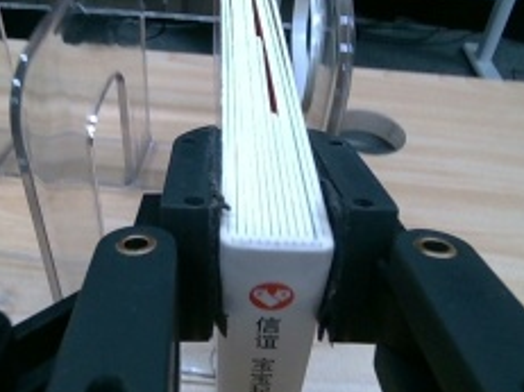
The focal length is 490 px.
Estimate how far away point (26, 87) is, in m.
0.13
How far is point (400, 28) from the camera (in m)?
1.89
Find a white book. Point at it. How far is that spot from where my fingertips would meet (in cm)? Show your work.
Where the fingertips would meet: pixel (256, 182), depth ≈ 11.2 cm
White book: pixel (275, 229), depth ≈ 7.5 cm
Ahead = object depth − fingertip depth = 7.5 − 11.2 = -3.7 cm
Right of the fingertips ≈ 0.0 cm
Down from the fingertips ≈ 0.5 cm
Straight-line distance = √(ahead² + right² + down²) = √((-3.7)² + 0.0² + 0.5²) = 3.7 cm
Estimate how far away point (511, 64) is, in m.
1.69
